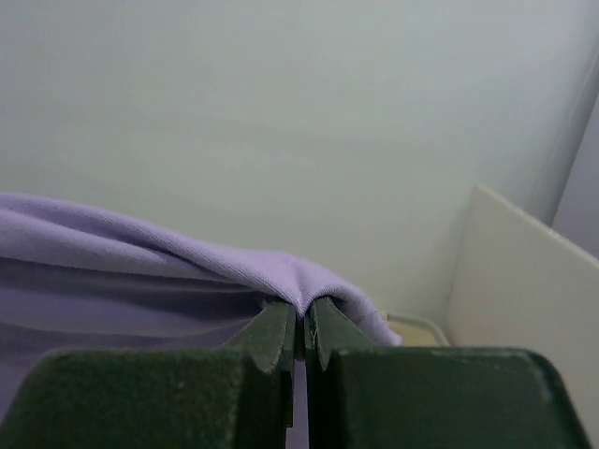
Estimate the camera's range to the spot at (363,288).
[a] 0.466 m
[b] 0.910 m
b
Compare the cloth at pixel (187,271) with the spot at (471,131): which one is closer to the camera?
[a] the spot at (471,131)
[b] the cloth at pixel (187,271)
b
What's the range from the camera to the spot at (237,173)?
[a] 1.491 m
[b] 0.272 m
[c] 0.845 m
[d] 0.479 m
c
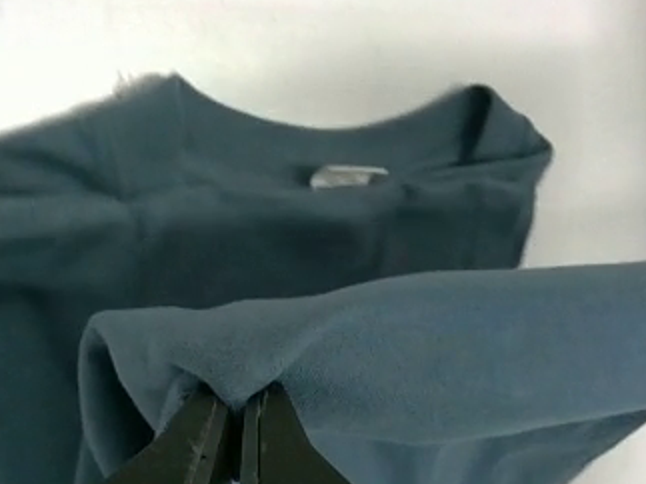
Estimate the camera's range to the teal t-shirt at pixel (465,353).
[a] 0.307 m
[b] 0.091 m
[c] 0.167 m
c
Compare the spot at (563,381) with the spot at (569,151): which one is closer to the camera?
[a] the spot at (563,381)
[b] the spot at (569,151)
a
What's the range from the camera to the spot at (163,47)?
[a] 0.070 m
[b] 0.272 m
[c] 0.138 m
b
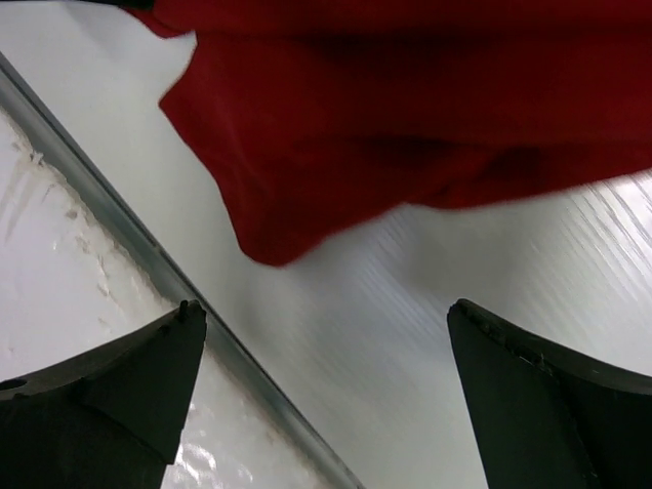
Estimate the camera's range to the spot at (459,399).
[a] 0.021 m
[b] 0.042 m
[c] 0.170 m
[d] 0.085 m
c
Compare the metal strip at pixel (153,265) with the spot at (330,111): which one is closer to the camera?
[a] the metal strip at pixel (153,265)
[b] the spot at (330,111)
b
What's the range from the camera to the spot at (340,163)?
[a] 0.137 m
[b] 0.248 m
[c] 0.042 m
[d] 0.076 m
a
